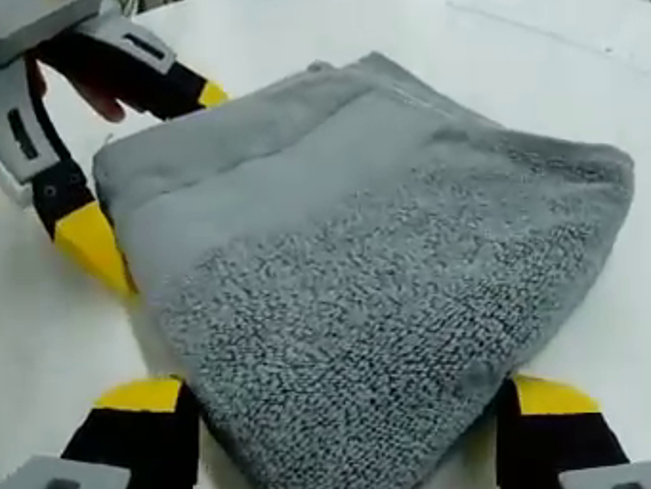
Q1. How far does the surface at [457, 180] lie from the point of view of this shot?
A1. ~14.5 cm

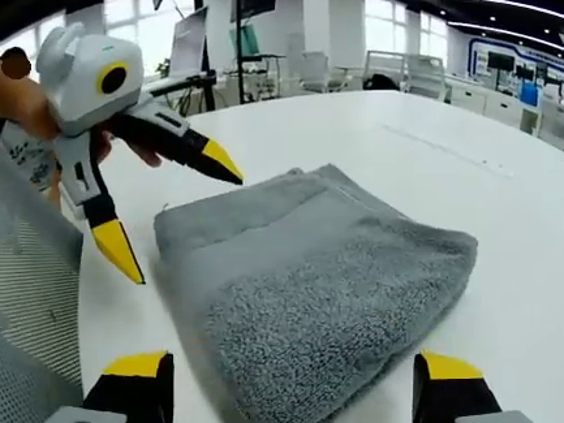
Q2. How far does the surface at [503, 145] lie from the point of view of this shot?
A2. ~50.9 cm

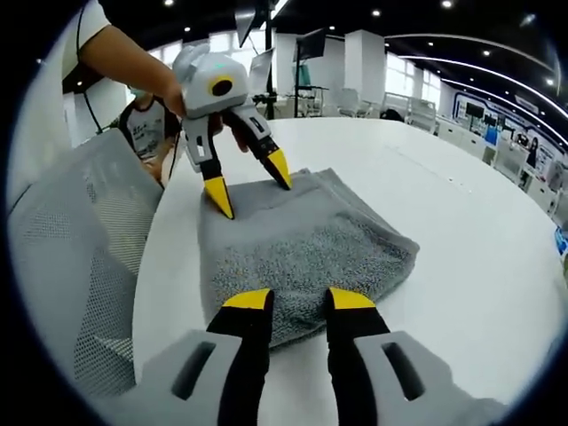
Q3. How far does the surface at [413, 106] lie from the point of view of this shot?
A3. ~219.1 cm

